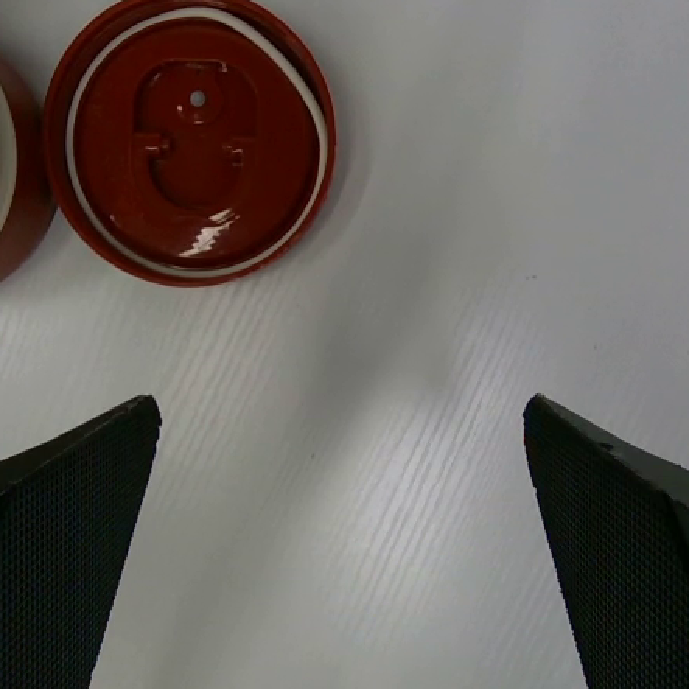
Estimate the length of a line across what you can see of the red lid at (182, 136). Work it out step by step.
Real size ~ 11.4 cm
Opposite edges: (45, 136), (333, 136)
Size in pixels = 333 - 45 = 288 px
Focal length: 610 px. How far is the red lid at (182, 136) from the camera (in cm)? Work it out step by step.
Depth = focal length * real size / size in pixels = 610 * 11.4 / 288 = 24.1 cm
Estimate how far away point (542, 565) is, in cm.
26.6
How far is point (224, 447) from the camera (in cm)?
26.6
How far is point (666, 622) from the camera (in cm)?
8.4
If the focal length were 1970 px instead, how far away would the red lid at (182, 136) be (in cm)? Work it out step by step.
Depth = focal length * real size / size in pixels = 1970 * 11.4 / 288 = 78.0 cm
